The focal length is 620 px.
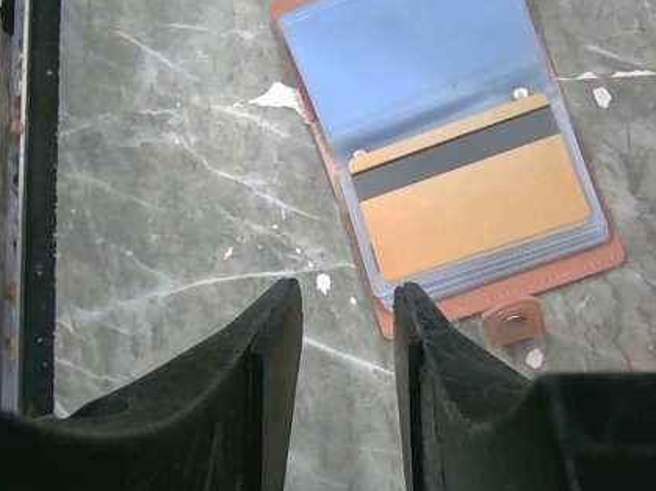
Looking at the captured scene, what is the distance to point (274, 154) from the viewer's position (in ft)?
0.919

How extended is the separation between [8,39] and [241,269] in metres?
0.176

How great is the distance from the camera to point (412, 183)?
250 mm

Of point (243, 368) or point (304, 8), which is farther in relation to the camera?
point (304, 8)

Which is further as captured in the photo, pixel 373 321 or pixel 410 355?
pixel 373 321

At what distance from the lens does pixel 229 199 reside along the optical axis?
285mm

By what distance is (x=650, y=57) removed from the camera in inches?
9.49

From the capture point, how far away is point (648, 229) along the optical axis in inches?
9.46

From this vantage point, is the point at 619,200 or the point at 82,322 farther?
the point at 82,322

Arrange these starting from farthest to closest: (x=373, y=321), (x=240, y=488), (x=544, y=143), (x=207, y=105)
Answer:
(x=207, y=105)
(x=373, y=321)
(x=544, y=143)
(x=240, y=488)

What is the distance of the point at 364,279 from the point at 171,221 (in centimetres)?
9.5

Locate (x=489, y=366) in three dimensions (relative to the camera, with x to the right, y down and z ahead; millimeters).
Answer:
(24, 18, 90)

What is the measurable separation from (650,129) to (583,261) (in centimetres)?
6.2

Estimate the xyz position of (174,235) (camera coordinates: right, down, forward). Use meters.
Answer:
(-0.071, -0.005, 0.291)

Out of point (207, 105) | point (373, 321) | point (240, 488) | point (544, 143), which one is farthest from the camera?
point (207, 105)

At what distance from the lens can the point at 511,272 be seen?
0.803ft

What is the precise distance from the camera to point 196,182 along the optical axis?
28.9 centimetres

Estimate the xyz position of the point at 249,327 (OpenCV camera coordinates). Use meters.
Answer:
(-0.014, 0.015, 0.114)

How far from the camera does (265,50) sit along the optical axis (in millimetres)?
283

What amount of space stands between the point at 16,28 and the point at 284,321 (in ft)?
0.929

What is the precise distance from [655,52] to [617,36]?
0.016 metres

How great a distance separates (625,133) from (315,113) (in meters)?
0.129

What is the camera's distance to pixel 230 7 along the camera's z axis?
0.288 m
